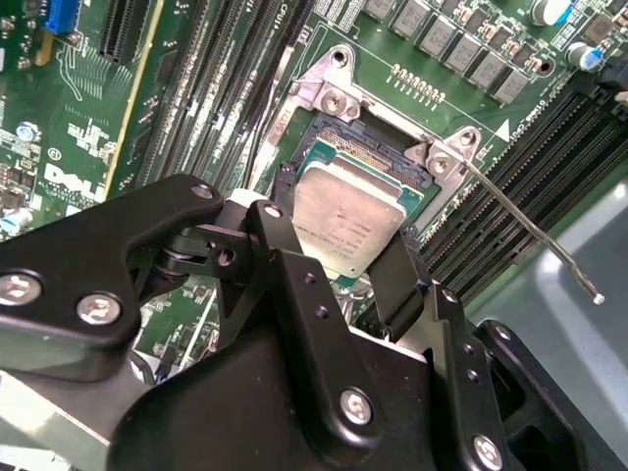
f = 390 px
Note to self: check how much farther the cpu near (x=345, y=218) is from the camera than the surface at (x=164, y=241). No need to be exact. approx. 5 centimetres
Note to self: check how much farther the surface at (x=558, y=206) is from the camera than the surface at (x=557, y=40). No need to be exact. approx. 3 centimetres
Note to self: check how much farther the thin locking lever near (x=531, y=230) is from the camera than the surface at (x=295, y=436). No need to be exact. approx. 5 centimetres
